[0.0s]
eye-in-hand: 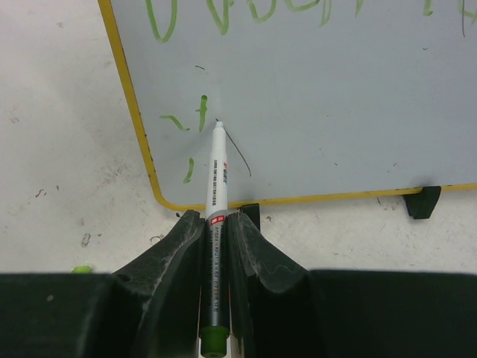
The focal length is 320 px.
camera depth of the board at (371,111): 20.5 centimeters.
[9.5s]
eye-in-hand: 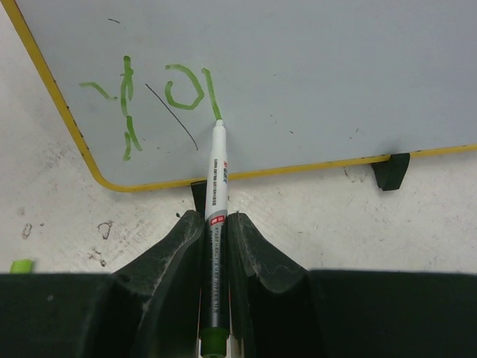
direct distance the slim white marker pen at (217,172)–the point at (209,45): 6.3 centimeters.
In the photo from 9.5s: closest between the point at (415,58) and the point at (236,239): The point at (236,239).
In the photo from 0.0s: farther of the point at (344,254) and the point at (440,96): The point at (344,254).
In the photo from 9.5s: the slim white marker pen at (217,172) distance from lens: 15.9 centimeters.
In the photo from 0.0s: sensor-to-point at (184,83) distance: 18.0 centimeters.
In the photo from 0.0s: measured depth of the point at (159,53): 16.7 centimeters.
